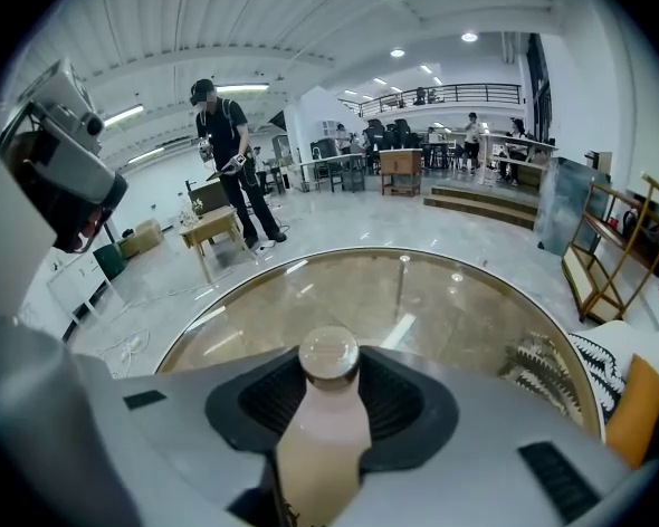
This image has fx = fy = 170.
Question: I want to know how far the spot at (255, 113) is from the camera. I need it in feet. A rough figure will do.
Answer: Roughly 13 ft

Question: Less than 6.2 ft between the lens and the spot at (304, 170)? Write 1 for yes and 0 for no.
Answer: 0

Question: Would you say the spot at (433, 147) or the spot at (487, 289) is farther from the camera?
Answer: The spot at (433, 147)

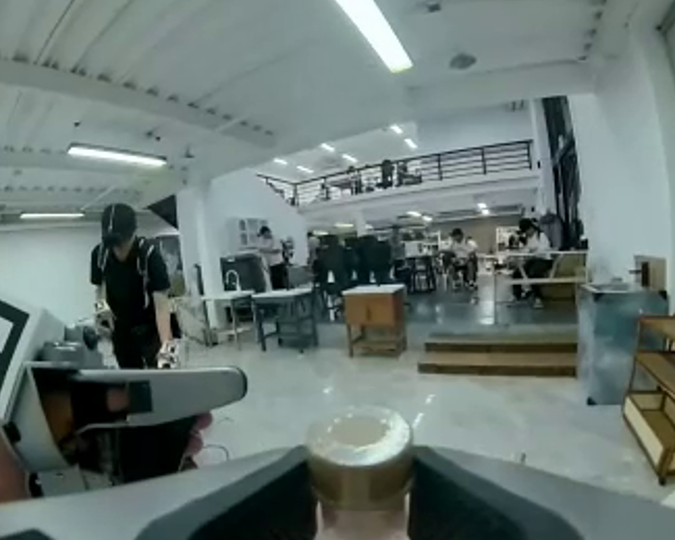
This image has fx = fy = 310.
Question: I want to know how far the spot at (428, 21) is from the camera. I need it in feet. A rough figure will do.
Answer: Roughly 7 ft

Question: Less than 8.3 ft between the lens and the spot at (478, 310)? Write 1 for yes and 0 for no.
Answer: 0

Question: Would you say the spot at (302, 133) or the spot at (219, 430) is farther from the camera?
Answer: The spot at (302, 133)

